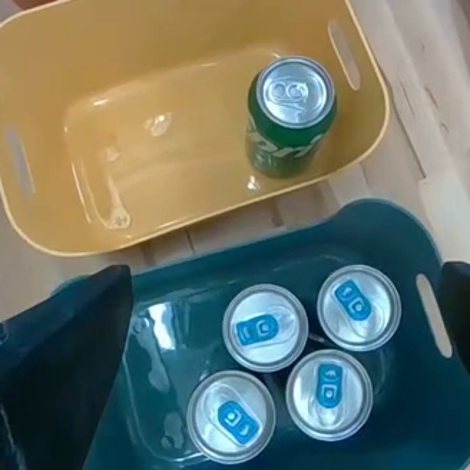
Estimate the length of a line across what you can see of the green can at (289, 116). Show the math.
True size ≈ 5.8 cm
Opposite edges: (250, 115), (333, 118)
Size in the image = √((333 - 250)² + (118 - 115)²) = 83 px
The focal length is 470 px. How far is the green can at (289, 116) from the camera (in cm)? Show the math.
Distance = focal length · true size / size in the image = 470 · 5.8 / 83 = 32.8 cm
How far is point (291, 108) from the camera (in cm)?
32.2
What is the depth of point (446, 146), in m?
0.45
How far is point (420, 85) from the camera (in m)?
0.46
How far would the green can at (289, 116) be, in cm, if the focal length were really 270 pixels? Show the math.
Distance = focal length · true size / size in the image = 270 · 5.8 / 83 = 18.9 cm
